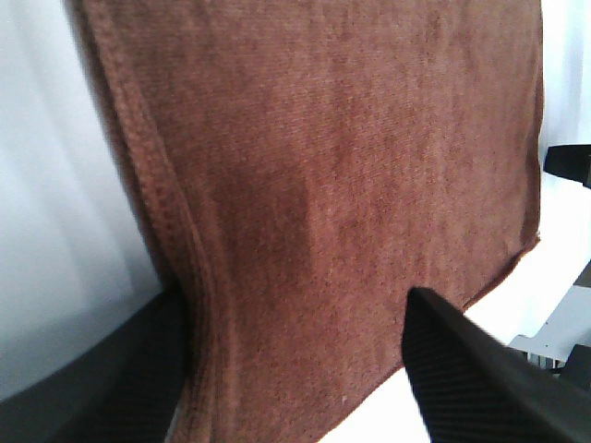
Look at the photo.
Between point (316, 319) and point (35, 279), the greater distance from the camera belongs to point (316, 319).
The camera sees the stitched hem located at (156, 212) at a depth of 10.5cm.
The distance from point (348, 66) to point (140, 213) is 8.3cm.
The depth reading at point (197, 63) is 10.8cm.
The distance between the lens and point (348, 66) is 14.8cm.
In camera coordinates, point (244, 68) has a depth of 11.8cm.
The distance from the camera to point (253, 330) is 13.0cm.
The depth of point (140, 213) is 10.6cm.
